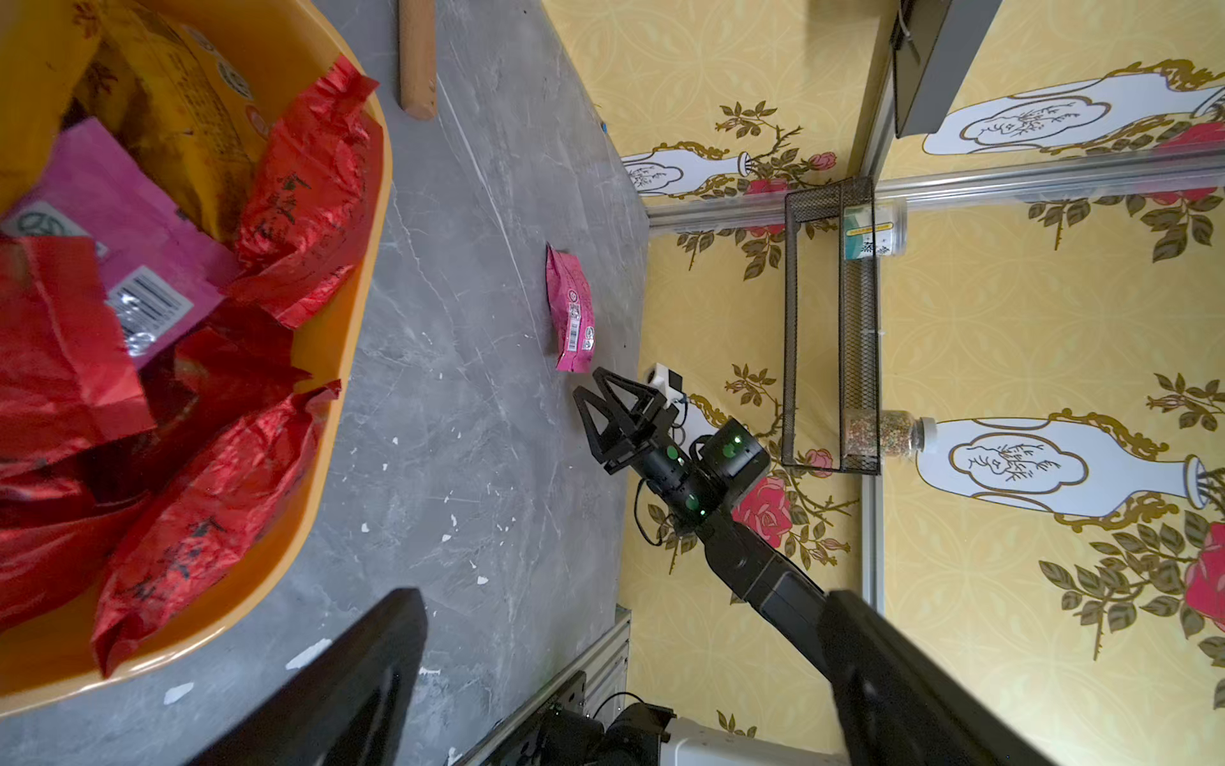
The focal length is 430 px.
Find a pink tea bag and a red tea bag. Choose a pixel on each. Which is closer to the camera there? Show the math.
Pink tea bag: at (571, 312), depth ≈ 47.8 cm
Red tea bag: at (210, 514), depth ≈ 13.8 cm
Compare the depths: 13.8 < 47.8
Answer: red tea bag
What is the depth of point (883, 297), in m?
0.752
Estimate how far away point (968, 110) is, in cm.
59.6
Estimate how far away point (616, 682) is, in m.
0.727
